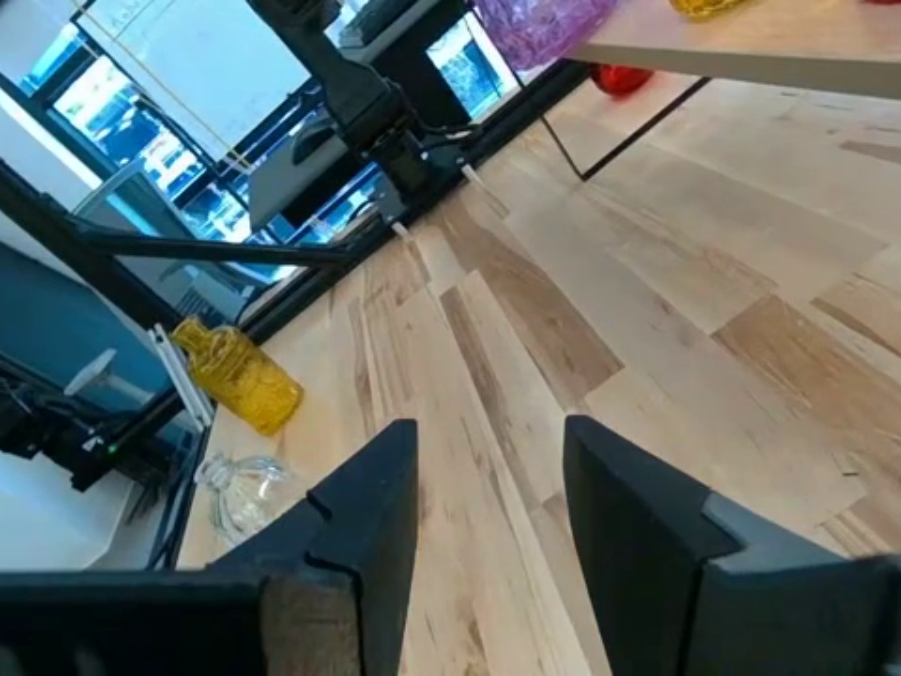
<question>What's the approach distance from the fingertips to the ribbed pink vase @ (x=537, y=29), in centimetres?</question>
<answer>28.2 centimetres</answer>
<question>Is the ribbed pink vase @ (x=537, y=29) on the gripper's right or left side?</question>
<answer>Right</answer>
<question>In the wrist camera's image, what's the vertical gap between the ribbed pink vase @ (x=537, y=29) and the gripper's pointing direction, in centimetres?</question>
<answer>Up: 9.9 centimetres</answer>
